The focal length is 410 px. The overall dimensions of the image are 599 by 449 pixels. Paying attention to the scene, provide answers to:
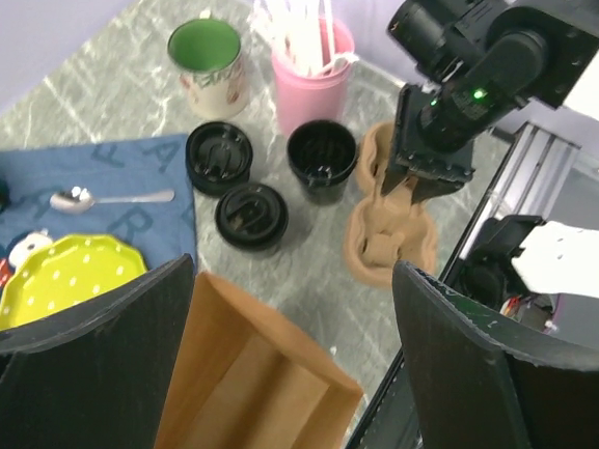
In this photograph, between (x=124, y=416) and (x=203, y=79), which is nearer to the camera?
(x=124, y=416)

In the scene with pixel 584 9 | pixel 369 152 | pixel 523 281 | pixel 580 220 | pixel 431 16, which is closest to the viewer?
pixel 584 9

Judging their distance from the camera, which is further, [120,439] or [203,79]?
[203,79]

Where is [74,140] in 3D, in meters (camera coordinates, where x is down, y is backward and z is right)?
(-0.131, -0.635, -0.351)

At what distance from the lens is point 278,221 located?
1.582 feet

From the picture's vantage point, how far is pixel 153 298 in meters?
0.11

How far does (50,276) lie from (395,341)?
469 mm

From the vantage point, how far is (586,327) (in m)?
0.54

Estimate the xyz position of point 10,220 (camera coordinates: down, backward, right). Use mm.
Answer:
(-6, -582, -411)

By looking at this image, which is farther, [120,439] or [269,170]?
[269,170]

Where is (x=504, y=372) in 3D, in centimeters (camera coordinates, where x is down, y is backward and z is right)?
(2.4, -6.6, 3.4)

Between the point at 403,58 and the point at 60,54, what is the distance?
0.58 metres

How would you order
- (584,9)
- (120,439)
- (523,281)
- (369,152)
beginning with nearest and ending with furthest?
(120,439)
(584,9)
(523,281)
(369,152)

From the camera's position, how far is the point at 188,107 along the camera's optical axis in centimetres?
66.0

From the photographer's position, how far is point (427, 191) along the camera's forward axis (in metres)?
0.45

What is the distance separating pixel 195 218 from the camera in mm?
592

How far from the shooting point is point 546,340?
0.08 metres

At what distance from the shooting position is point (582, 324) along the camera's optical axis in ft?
1.79

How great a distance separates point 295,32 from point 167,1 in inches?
14.83

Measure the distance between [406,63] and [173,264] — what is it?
667 mm

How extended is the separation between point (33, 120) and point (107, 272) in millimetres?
297

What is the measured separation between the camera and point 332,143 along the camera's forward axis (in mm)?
560

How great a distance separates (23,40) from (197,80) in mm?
299
